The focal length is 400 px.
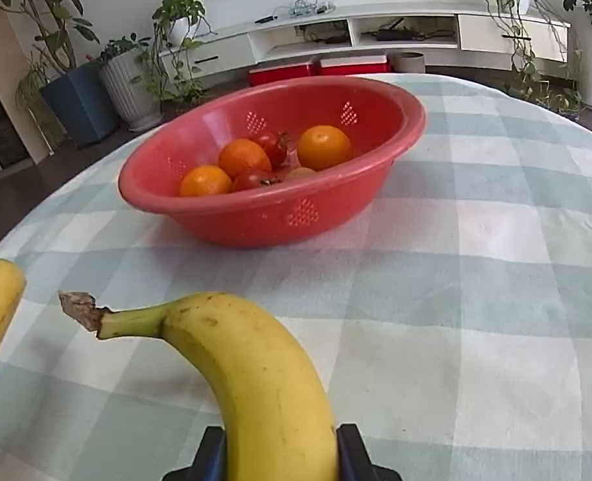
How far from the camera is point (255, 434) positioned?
0.093m

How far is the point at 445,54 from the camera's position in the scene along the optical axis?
188.7 cm

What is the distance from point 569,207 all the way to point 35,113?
3188 mm

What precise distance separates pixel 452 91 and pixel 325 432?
0.412 m

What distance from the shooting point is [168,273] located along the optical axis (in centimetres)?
23.4

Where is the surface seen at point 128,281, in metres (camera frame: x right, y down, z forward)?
(-0.107, 0.023, 0.239)

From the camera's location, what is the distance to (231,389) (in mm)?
106

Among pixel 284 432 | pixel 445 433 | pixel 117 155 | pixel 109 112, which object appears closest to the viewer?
pixel 284 432

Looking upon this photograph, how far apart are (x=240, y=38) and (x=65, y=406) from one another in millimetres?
1987

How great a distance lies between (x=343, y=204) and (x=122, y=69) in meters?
2.240

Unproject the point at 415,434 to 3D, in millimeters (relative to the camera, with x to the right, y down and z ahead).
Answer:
(45, 68, 127)

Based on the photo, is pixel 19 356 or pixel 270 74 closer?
pixel 19 356

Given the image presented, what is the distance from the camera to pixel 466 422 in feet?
0.412

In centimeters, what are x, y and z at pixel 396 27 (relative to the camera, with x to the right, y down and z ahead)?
(51.2, -113.5, 181.6)

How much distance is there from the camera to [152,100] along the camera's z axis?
213.9 centimetres

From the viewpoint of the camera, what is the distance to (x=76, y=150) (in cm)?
242.6

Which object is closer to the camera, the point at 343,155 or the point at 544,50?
the point at 343,155

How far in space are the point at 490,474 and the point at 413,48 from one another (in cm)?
214.5

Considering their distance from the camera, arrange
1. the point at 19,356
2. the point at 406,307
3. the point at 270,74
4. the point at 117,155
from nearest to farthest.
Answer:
the point at 406,307, the point at 19,356, the point at 117,155, the point at 270,74

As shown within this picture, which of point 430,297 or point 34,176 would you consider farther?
point 34,176

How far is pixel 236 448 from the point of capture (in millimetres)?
92

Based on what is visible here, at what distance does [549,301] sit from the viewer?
0.160 metres

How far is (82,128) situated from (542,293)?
2653 mm
